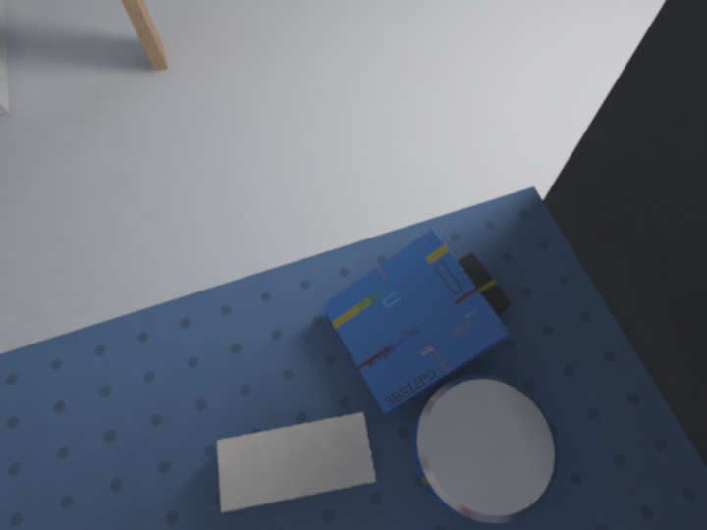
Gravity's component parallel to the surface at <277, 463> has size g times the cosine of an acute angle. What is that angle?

About 90°.

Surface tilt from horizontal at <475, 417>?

About 0°.

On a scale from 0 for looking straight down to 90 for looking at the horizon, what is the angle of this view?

About 26°.

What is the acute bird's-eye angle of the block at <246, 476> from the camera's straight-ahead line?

About 82°.

